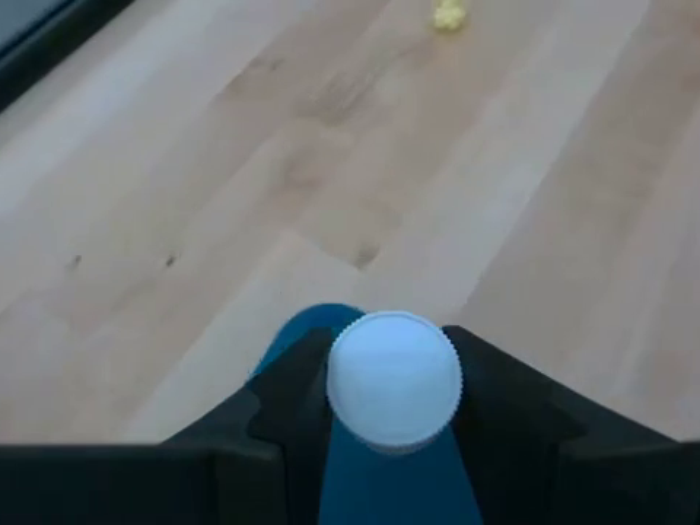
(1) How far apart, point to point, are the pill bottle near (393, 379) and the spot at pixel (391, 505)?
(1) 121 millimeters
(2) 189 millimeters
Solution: 1
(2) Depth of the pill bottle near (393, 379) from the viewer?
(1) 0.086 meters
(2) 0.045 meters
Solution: 1
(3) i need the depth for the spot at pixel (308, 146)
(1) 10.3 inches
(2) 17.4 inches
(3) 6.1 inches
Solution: 1
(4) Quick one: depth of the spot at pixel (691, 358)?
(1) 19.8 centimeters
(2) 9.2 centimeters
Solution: 1
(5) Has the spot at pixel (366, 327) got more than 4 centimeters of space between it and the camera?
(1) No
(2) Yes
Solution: 2
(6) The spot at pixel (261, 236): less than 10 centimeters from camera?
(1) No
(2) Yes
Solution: 1
